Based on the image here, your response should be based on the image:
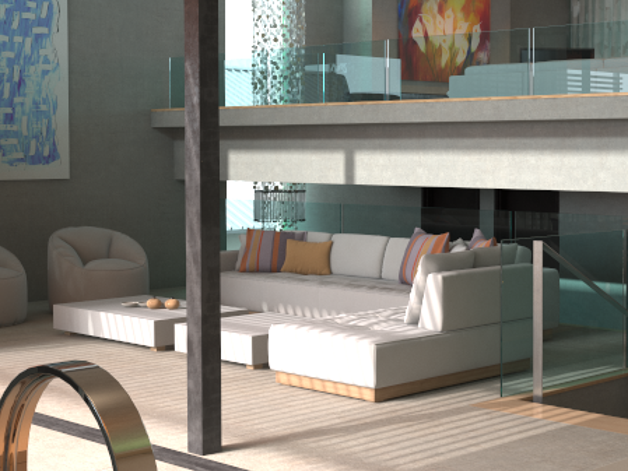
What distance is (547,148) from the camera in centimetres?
1003

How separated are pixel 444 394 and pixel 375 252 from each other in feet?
10.9

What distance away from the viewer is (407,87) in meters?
11.1

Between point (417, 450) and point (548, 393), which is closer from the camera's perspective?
point (417, 450)

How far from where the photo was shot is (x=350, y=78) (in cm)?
1164

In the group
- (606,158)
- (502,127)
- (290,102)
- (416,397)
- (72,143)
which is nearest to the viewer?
(416,397)

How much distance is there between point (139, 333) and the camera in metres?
9.69

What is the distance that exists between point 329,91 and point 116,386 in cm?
1078

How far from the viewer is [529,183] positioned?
10201 mm

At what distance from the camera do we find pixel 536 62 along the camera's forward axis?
393 inches

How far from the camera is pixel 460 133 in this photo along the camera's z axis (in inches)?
423

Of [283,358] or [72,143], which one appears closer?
[283,358]

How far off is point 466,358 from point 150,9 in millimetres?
7072

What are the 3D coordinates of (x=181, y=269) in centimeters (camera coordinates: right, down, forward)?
(-146, 37, 1408)

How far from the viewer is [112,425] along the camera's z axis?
1.15m

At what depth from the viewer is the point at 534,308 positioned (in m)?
7.52

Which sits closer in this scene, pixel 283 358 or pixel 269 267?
pixel 283 358

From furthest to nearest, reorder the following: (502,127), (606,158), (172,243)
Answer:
(172,243) → (502,127) → (606,158)

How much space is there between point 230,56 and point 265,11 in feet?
5.42

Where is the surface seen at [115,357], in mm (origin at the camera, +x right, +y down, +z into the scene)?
(-1453, 896, 9425)

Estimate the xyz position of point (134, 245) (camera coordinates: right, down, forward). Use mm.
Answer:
(-1713, 89, 12264)

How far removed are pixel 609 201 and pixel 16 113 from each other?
5902 mm

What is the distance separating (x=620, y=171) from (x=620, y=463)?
7296 millimetres
